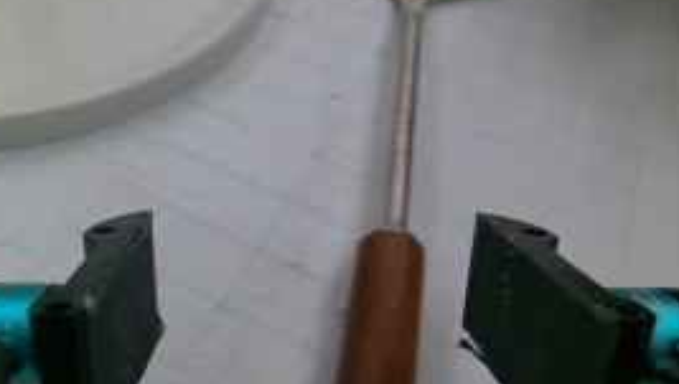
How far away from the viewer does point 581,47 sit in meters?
0.236

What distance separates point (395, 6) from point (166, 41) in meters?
0.098

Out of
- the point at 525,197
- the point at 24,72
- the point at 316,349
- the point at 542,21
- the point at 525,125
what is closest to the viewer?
the point at 316,349

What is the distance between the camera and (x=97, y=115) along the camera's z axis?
163 millimetres

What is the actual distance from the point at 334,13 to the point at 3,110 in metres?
0.128

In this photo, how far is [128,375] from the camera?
79 millimetres

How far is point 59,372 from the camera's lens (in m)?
0.065

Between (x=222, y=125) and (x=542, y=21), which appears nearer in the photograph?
(x=222, y=125)

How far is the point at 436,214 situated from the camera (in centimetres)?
17.1

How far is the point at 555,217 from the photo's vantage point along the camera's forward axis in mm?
179

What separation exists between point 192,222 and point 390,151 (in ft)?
0.225

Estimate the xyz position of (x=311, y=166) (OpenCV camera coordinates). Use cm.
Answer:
(-0.9, -0.8, 17.3)

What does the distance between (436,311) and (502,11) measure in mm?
145

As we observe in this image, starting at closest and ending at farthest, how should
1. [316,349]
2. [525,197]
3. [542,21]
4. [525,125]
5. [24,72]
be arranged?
[316,349], [24,72], [525,197], [525,125], [542,21]

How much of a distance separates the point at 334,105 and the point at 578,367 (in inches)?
5.16

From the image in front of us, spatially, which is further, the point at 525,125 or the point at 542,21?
the point at 542,21

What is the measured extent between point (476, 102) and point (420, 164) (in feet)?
0.127

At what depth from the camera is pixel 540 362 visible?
84mm

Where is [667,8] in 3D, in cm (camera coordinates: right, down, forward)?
(13.8, -7.8, 26.3)

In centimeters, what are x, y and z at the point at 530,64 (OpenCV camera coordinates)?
(7.0, -4.8, 22.4)

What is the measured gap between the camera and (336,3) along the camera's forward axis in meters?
0.227

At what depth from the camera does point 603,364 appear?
0.073m

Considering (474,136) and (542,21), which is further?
(542,21)
